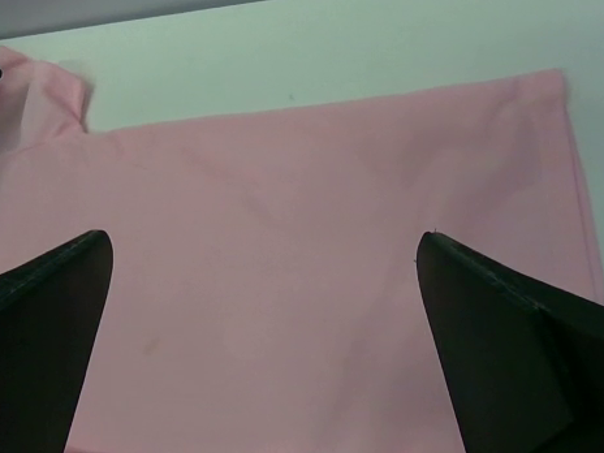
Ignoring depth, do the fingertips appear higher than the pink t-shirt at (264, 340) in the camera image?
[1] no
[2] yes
[2]
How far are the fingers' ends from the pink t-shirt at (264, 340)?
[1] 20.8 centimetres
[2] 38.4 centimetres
[1]
